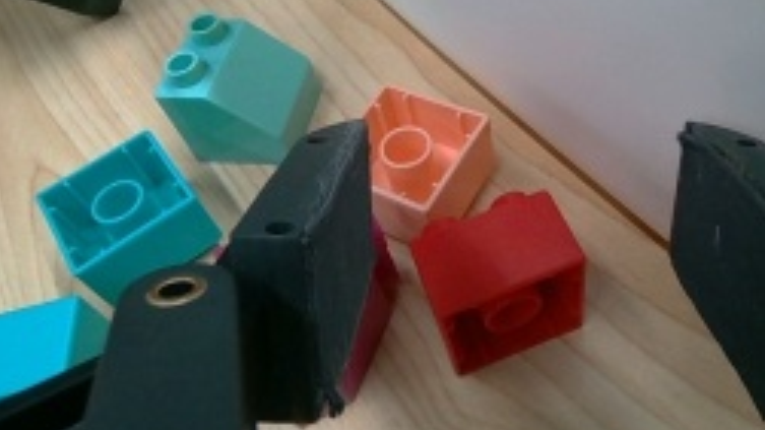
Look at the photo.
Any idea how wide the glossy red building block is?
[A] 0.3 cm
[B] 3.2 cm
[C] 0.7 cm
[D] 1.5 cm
B
